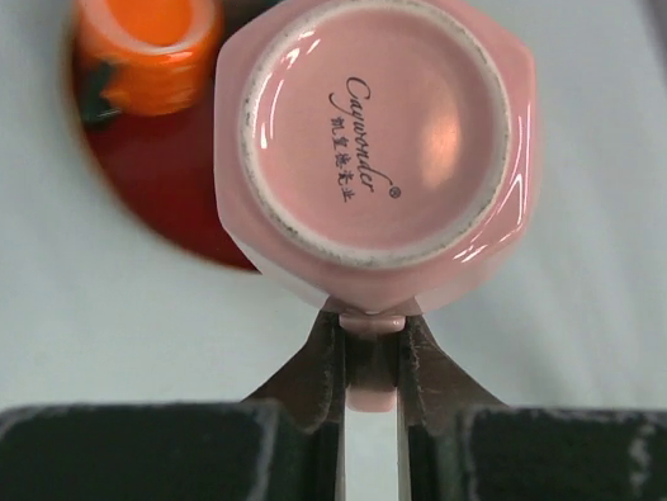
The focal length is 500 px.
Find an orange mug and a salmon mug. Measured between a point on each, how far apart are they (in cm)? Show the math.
Orange mug: at (146, 9), depth ~ 30.9 cm
Salmon mug: at (377, 161), depth ~ 9.6 cm
Offset across the image ~ 19.7 cm
Depth offset = 30.9 - 9.6 = 21.3 cm
Total distance = sqrt(offset across the image**2 + depth offset**2) = sqrt(19.7**2 + 21.3**2) = 29.0 cm
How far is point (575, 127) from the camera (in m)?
0.584
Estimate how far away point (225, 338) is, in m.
0.393
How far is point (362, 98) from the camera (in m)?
0.096
